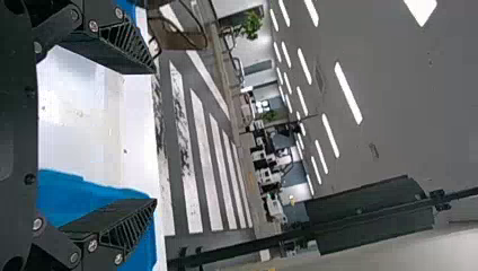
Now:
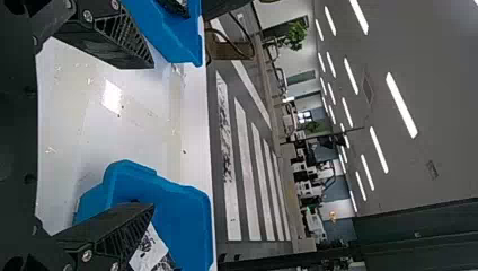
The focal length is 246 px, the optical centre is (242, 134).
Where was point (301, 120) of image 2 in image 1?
[259, 109]
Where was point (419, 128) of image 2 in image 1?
[364, 114]
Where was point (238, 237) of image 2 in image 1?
[199, 229]
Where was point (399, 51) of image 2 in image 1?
[346, 43]
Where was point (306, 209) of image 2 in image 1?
[266, 195]
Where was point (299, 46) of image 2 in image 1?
[255, 36]
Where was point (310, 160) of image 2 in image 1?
[269, 148]
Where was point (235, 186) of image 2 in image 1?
[194, 179]
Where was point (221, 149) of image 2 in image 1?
[178, 142]
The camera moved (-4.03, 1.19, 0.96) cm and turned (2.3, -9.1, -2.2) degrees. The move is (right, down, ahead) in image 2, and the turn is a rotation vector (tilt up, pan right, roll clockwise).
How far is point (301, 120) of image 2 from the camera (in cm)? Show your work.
Same point in image 1: (259, 109)
Lens distortion: small
Corrected for the turn = (259, 109) rotated by (-2.3, 9.1, 2.2) degrees = (300, 120)
Disparity in x = 300 - 301 = -1 px, too small to triangulate
Estimated depth ≈ 778.0 cm
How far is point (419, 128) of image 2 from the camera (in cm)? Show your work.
Same point in image 1: (364, 114)
Lens distortion: small
Corrected for the turn = (364, 114) rotated by (-2.3, 9.1, 2.2) degrees = (418, 128)
Disparity in x = 418 - 419 = -1 px, too small to triangulate
Estimated depth ≈ 386.6 cm
